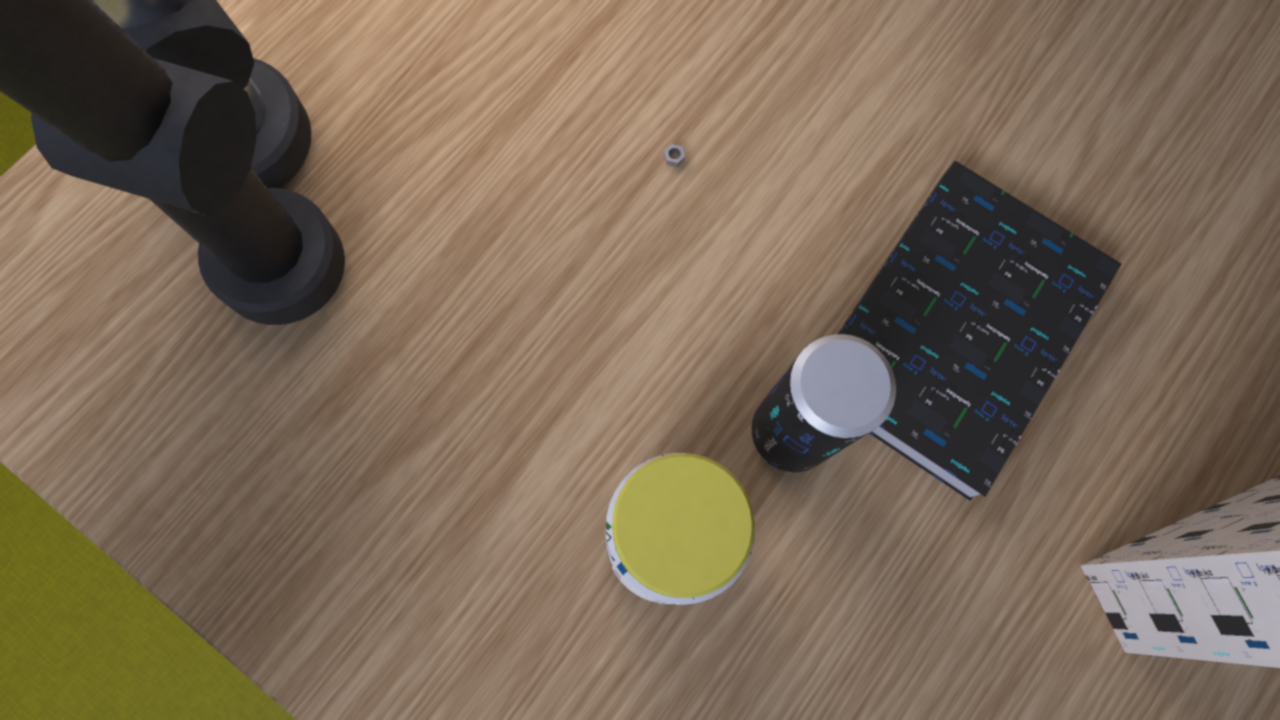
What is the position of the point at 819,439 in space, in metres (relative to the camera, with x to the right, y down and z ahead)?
(0.091, 0.040, 0.461)

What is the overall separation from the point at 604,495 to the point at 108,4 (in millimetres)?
370

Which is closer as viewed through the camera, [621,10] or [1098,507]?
[1098,507]

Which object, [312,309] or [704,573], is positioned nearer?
[704,573]

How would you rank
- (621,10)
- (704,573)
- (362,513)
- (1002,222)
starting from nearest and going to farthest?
(704,573) < (362,513) < (1002,222) < (621,10)

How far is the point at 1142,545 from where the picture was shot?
542 mm

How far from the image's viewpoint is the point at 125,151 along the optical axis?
1.272 ft

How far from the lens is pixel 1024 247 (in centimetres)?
59.1

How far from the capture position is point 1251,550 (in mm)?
418

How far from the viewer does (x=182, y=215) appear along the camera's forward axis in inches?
17.99

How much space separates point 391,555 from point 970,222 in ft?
1.394

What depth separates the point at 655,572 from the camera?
17.26 inches

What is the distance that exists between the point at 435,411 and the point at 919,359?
306mm

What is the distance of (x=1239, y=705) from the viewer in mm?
546

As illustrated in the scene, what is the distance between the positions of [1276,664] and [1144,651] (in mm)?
107

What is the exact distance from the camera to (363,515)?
55.4 centimetres

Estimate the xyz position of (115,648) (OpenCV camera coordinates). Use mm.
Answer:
(-806, 443, 1392)
